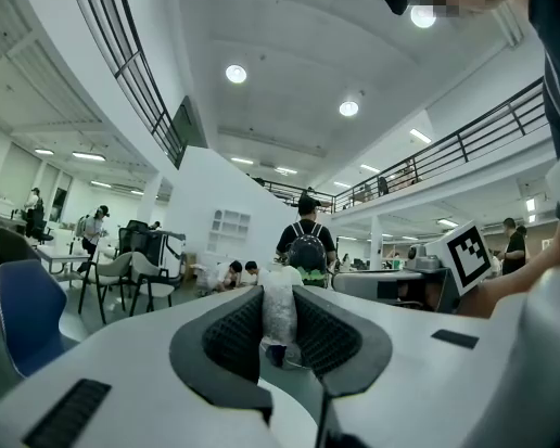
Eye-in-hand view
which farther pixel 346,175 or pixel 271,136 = pixel 346,175
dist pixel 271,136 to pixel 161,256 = 7.1 m
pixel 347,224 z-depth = 6.7 m
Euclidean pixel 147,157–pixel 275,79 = 4.7 m
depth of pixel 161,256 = 2.9 m
